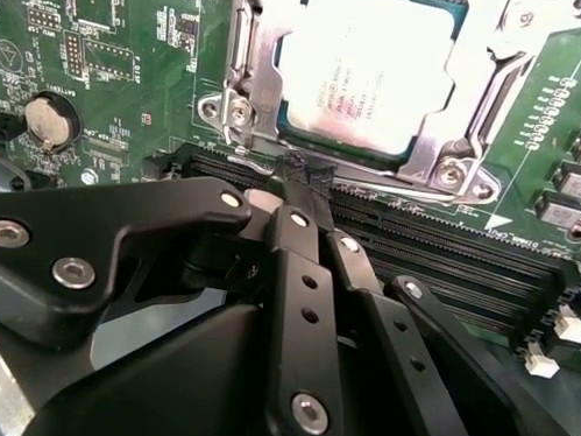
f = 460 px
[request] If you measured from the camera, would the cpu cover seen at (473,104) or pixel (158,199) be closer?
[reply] pixel (158,199)
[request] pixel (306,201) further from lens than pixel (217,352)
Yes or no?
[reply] yes
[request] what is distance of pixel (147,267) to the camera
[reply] 3.8 inches
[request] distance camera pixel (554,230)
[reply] 6.0 inches
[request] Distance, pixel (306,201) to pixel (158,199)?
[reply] 2.0 inches
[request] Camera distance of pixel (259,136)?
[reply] 6.1 inches
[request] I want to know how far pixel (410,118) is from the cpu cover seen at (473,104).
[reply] 0.7 inches
